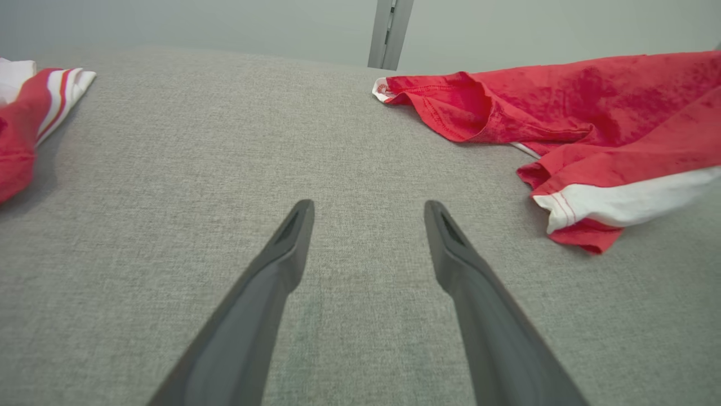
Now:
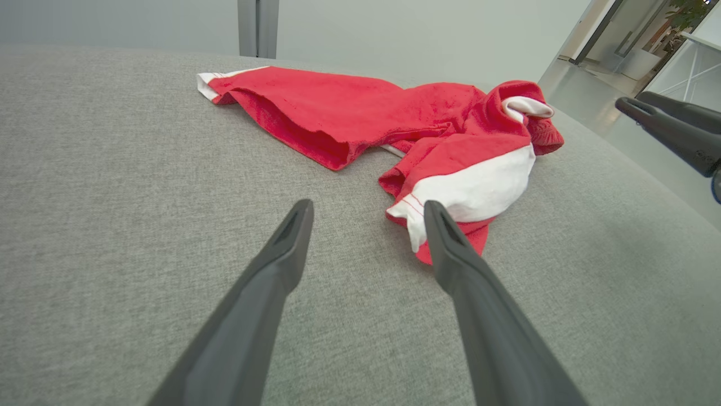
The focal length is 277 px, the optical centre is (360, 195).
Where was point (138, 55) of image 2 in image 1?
[322, 65]
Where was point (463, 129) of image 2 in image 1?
[600, 139]
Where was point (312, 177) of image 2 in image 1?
[468, 163]
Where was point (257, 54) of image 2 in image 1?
[381, 69]
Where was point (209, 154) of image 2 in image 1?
[392, 138]
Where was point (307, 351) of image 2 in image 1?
hidden
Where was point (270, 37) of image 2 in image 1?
[395, 54]
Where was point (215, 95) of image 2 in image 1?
[388, 96]
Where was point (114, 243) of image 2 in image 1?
[349, 184]
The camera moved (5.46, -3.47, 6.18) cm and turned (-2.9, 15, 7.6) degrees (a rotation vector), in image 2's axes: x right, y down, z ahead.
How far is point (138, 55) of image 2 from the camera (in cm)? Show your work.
Match in image 1: (322, 65)
Lens distortion: too large to triangulate
Depth ≈ 25.8 cm
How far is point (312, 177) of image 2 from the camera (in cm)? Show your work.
Match in image 1: (468, 163)
Lens distortion: small
With the camera's turn undone = (468, 163) rotated by (2.9, -15, -7.6) degrees = (386, 142)
Shift in x = 386 - 312 = 74 px
Pixels from centre = 386 - 360 = 26 px
Depth = (focal length · move right - pixels from centre · move ahead) / shift = (277 · 5.46 - 26 · 6.18) / 74 = (1512.42 - 160.68) / 74 = 1351.74 / 74 = 18.3 cm
